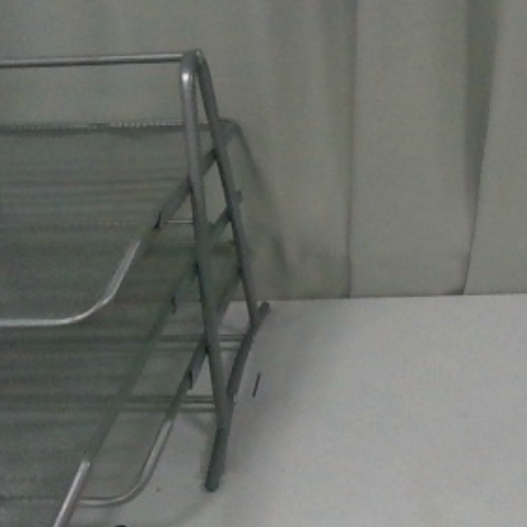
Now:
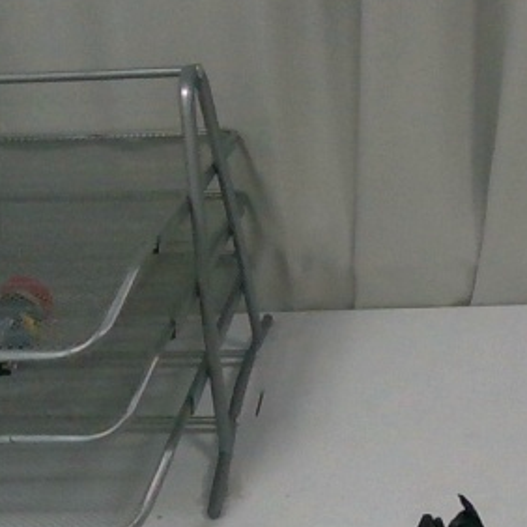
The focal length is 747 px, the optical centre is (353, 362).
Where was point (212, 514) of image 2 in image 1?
[209, 487]
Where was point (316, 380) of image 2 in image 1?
[312, 363]
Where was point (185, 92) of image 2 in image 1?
[186, 77]
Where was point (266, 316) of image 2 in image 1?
[263, 304]
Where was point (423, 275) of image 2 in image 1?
[416, 263]
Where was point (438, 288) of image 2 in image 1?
[431, 276]
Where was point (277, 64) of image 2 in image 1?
[275, 54]
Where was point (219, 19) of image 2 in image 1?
[219, 10]
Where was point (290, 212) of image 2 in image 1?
[287, 200]
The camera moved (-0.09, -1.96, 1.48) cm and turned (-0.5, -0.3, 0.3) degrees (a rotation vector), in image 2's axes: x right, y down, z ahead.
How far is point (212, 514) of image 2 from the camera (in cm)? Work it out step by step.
In image 1: (209, 487)
Lens distortion: small
With the camera's turn undone = (209, 487) rotated by (0.5, 0.3, -0.3) degrees = (214, 481)
Disparity in y = 481 - 514 = -33 px
Pixels from centre = 481 - 362 = 119 px
Depth = (focal length · move down - pixels from centre · move ahead) / disparity = (747 · (-1.96) - 119 · 1.48) / (-33) = (-1464.12 - 176.12) / (-33) = -1640.24 / (-33) = 49.7 cm
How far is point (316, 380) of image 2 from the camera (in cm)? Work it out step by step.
In image 1: (312, 363)
Lens distortion: small
With the camera's turn undone = (312, 363) rotated by (0.5, 0.3, -0.3) degrees = (316, 357)
Disparity in y = 357 - 380 = -23 px
Pixels from centre = 357 - 362 = -5 px
Depth = (focal length · move down - pixels from centre · move ahead) / disparity = (747 · (-1.96) - (-5) · 1.48) / (-23) = (-1464.12 - (-7.4)) / (-23) = -1456.72 / (-23) = 63.3 cm
